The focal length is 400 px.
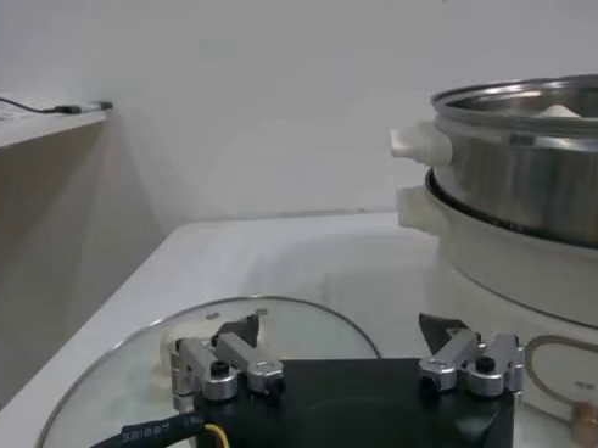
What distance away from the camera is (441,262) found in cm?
35.4

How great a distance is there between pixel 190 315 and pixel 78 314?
54.5 centimetres

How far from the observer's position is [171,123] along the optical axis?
27.15 inches

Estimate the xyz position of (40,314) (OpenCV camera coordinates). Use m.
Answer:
(-0.554, 0.195, 0.880)

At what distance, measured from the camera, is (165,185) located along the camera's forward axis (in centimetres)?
73.3

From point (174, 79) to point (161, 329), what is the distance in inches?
16.34

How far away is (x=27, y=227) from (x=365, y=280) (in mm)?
687

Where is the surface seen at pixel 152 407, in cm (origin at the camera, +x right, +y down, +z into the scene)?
(-12.3, 15.5, 34.2)

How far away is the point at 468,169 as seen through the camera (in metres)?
0.275

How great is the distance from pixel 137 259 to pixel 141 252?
21mm

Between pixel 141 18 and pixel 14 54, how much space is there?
233mm

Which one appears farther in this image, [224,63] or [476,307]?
[224,63]

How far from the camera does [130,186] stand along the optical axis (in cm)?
74.2

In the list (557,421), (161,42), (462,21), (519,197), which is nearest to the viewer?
(519,197)

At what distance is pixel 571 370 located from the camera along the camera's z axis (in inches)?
9.85

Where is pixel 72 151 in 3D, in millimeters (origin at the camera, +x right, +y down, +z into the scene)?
(-402, -128, 729)

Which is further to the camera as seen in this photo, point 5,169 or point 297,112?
point 5,169

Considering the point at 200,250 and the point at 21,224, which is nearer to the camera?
the point at 200,250

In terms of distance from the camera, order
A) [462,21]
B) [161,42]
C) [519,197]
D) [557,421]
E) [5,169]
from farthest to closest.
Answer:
1. [5,169]
2. [161,42]
3. [462,21]
4. [557,421]
5. [519,197]

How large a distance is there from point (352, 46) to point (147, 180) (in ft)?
1.381

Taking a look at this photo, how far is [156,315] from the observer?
0.473 metres

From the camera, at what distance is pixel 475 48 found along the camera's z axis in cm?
58.5

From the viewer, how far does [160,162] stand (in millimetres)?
717
